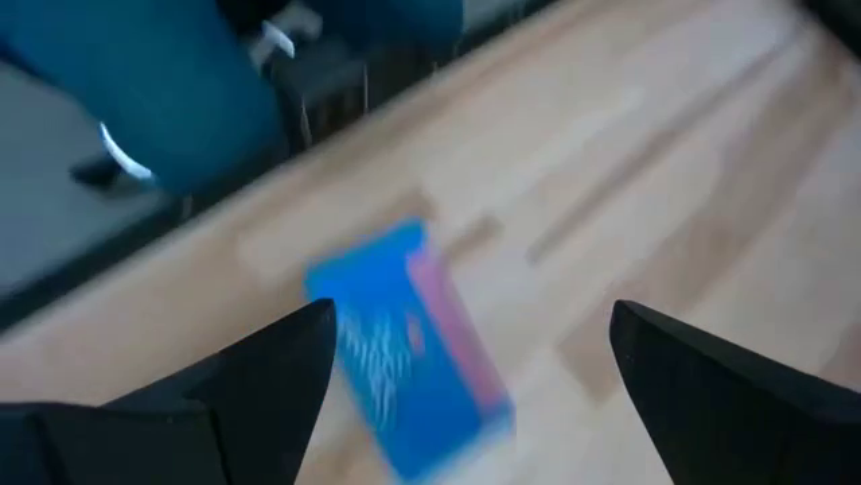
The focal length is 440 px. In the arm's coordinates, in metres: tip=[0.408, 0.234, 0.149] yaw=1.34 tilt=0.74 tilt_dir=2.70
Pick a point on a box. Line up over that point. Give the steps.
Box: at (410, 352)
Where the gripper would land: (453, 336)
Gap right in the picture ≈ -0.013 m
Gap up in the picture ≈ -0.005 m
Picture right, in the arm's axes = (cos(yaw), sin(yaw)) = (cos(1.34), sin(1.34)) = (0.229, 0.973)
Picture up, in the arm's axes = (-sin(yaw), cos(yaw)) = (-0.973, 0.229)
Move = gap right * picture right + gap up * picture up = -0.013 * (0.229, 0.973) + (-0.005) * (-0.973, 0.229) = (0.002, -0.014) m
Goal = tip + move = (0.408, 0.234) + (0.002, -0.014) = (0.410, 0.220) m
Distance to move = sqrt(0.002^2 + (-0.014)^2) = 0.014 m
Lined up to begin with (within 0.02 m)? 0.014 < 0.02, so yes
